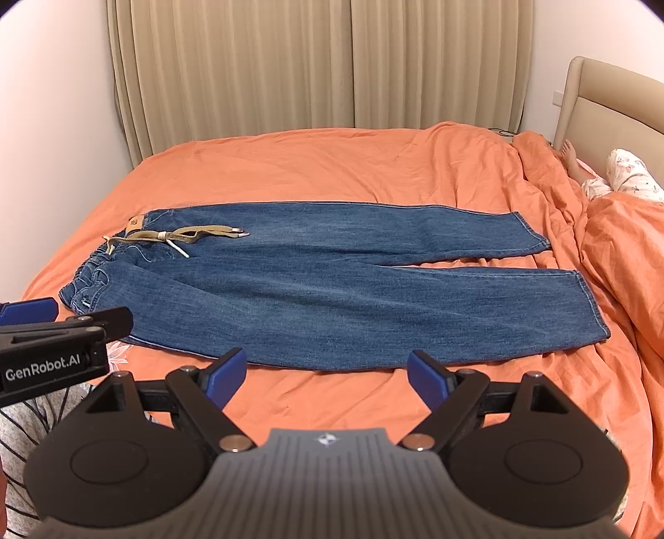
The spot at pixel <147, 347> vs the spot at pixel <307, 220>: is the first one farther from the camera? no
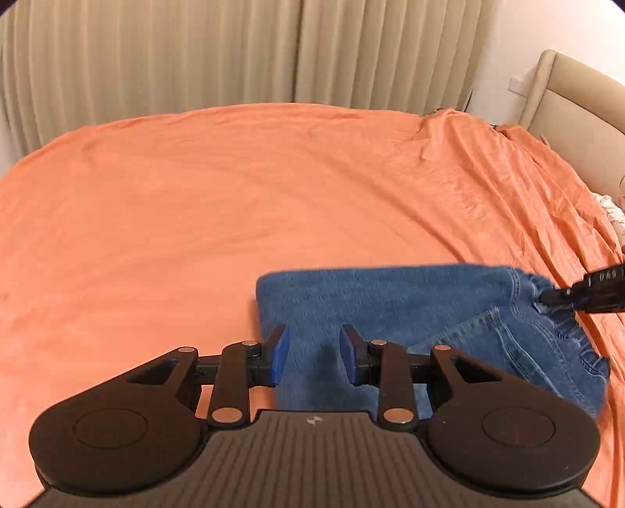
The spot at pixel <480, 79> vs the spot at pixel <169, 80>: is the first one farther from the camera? yes
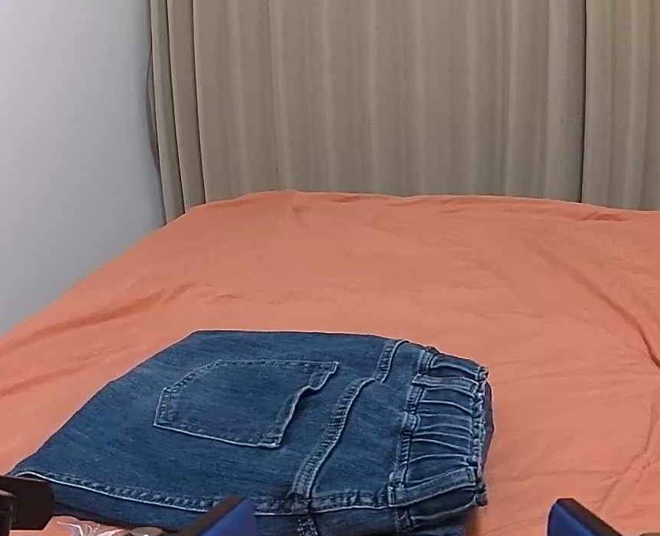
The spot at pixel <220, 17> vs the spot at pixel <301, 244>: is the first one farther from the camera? yes
